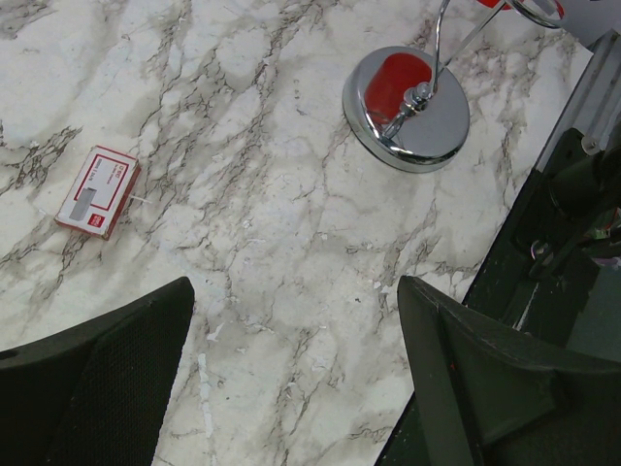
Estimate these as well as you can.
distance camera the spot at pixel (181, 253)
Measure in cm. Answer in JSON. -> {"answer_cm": 32.0}
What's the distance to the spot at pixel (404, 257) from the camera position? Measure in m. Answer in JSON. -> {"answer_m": 0.377}
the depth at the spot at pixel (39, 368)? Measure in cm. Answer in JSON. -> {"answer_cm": 6.5}
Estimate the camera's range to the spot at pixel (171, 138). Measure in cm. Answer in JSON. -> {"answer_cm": 34.2}
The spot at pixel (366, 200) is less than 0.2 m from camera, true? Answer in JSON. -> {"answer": false}
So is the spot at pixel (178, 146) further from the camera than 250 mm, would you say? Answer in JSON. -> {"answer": true}
